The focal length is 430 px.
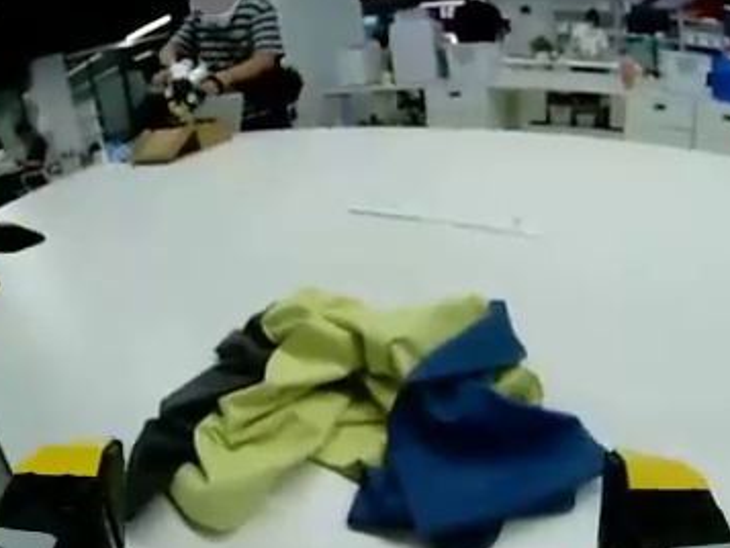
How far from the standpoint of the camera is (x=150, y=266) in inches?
22.34

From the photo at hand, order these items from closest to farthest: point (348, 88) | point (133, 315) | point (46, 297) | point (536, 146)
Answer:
point (133, 315) → point (46, 297) → point (536, 146) → point (348, 88)

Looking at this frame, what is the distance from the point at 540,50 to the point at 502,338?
5.654 m

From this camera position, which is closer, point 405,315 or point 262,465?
point 262,465

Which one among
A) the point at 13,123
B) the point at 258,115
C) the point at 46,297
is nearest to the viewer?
the point at 46,297

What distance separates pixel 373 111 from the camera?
10.641ft

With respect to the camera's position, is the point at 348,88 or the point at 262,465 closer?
the point at 262,465

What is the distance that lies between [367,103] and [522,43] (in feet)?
9.897

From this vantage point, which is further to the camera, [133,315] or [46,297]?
[46,297]

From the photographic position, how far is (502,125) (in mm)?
2465

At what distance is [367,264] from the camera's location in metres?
0.497

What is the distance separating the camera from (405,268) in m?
0.480

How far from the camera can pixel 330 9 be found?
3.026 metres

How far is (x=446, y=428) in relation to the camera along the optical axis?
0.246 metres

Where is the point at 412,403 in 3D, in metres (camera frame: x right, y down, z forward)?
(0.029, 0.080, 0.258)

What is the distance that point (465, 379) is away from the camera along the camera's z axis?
0.263m

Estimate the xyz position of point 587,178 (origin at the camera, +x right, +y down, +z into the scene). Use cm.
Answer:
(38.5, -15.8, 66.5)

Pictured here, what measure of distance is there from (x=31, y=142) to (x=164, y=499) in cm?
542.4

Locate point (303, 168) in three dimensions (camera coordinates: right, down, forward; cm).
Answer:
(-13.3, -22.8, 91.8)

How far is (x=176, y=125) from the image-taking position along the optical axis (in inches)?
53.38

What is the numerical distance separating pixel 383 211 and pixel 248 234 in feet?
0.667

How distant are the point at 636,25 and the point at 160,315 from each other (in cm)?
584.7

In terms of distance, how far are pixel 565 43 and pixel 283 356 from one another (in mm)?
5718
